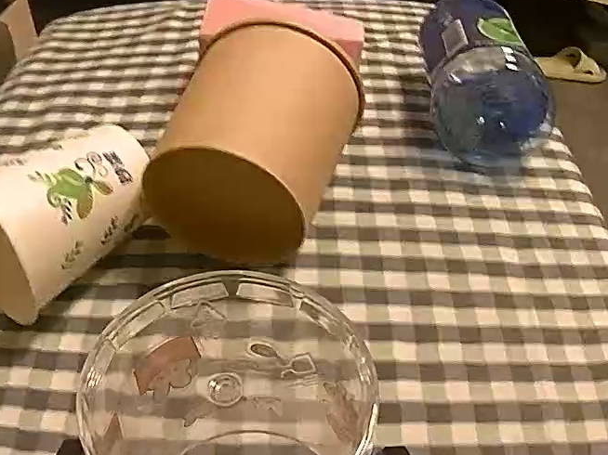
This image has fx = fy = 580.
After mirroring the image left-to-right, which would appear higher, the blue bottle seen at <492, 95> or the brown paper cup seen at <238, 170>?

The blue bottle

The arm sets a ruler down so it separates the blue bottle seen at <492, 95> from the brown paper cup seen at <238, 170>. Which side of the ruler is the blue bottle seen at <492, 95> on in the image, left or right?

Right

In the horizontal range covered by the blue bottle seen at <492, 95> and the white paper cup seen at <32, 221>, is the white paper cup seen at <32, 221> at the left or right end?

Left

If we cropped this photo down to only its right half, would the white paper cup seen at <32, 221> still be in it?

No

